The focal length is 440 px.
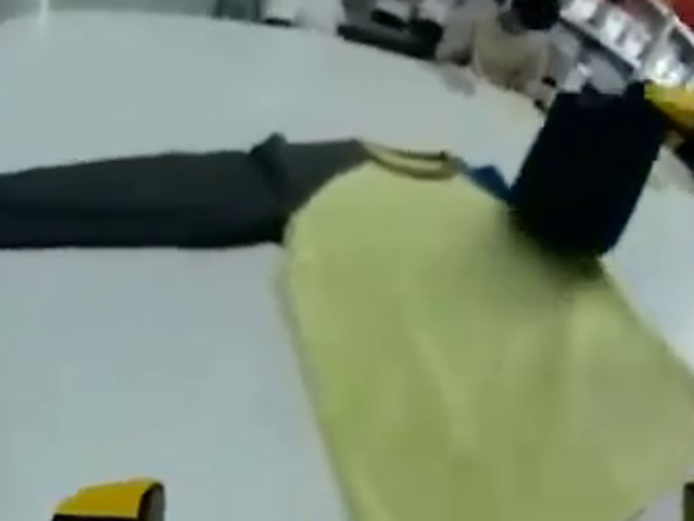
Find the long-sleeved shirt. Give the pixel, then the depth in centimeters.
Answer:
[474,346], 28.7 centimeters

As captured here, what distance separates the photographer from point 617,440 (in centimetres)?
24.7

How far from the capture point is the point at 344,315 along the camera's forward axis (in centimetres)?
27.9

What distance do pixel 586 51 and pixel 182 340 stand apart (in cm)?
413.9

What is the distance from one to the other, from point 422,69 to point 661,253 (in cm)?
77.8

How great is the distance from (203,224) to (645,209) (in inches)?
35.36

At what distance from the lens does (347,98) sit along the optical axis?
0.662 metres

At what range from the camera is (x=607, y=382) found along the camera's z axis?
0.966 feet

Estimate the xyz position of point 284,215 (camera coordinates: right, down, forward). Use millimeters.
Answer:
(-48, -34, 336)

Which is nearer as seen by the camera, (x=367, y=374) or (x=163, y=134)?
(x=367, y=374)

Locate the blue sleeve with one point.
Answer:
[578,169]

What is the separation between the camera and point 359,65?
2.941 ft

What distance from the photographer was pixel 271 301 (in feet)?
0.894

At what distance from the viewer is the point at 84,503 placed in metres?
0.079

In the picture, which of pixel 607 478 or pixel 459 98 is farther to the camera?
pixel 459 98

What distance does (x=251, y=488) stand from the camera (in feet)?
0.571

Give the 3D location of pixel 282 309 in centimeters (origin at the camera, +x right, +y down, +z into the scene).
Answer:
(-4.0, 2.9, 26.9)

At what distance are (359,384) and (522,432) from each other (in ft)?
0.339

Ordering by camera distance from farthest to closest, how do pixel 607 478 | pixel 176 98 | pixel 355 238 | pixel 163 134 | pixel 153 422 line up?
pixel 176 98 → pixel 163 134 → pixel 355 238 → pixel 607 478 → pixel 153 422
